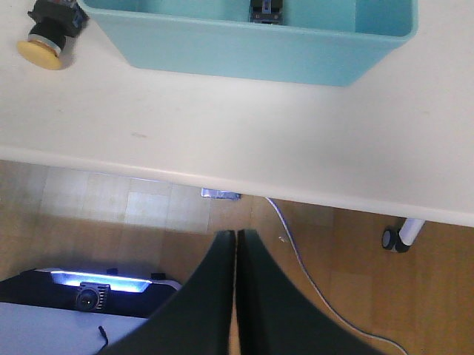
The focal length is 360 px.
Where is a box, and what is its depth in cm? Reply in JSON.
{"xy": [244, 44], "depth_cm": 27.7}
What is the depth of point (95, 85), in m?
0.344
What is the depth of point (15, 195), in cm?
104.7
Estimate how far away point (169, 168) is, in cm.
33.2
